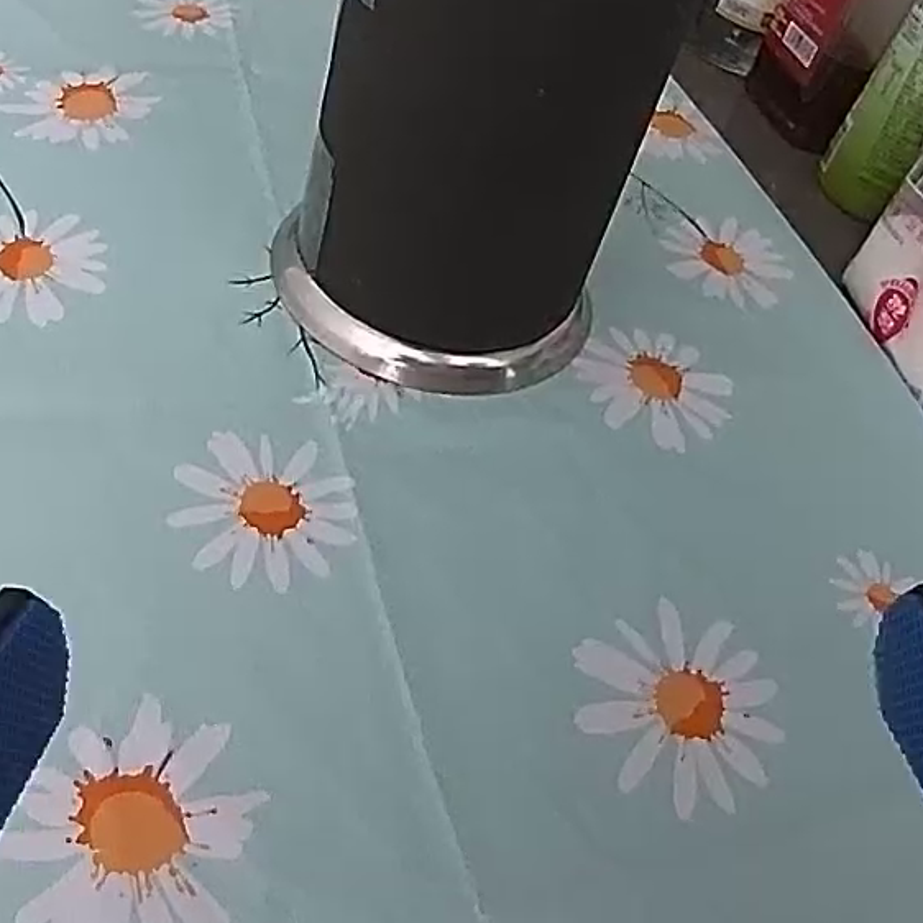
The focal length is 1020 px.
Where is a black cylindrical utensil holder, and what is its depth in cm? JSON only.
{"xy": [505, 43], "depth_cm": 26.6}
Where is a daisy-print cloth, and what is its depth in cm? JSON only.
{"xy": [468, 887], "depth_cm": 21.7}
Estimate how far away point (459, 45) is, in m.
0.269
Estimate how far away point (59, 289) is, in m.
0.326
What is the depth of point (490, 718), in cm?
25.4
